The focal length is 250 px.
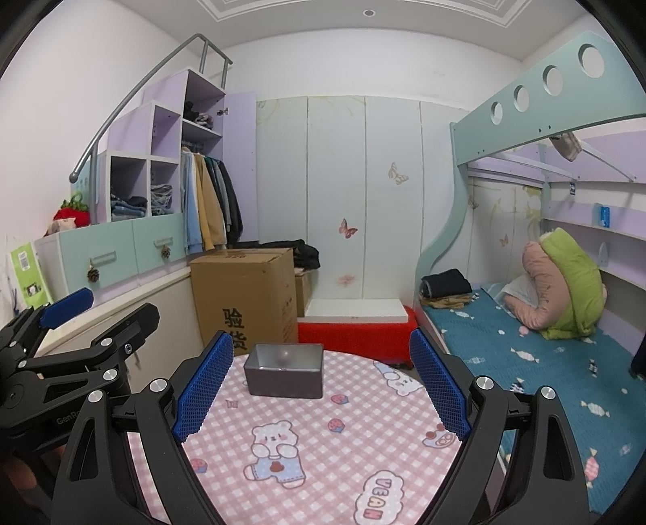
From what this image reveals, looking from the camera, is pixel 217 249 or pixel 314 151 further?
pixel 314 151

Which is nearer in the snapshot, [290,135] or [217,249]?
[217,249]

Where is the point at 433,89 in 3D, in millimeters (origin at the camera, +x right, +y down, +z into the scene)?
(851, -1321, 1346)

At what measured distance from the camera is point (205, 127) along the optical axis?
136.2 cm

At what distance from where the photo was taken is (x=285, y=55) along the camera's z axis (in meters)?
1.393

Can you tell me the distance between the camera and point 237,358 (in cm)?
55.5

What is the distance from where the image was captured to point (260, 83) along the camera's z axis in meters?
1.476

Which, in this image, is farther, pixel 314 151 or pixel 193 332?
pixel 314 151

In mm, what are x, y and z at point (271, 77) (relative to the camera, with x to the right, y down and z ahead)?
(-359, -1443, 1457)

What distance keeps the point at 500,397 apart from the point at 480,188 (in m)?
1.904

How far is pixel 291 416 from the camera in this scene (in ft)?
1.234

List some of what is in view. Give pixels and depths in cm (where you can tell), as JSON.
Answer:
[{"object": "bunk bed", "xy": [525, 364]}, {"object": "table", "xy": [323, 444], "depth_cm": 31.4}]

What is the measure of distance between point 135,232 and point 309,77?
155.3cm

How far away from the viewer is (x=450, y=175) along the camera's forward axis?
4.896 feet

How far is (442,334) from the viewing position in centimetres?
114.3

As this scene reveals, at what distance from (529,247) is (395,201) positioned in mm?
980

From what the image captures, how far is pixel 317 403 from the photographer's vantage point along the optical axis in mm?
408

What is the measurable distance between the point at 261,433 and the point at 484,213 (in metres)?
1.880
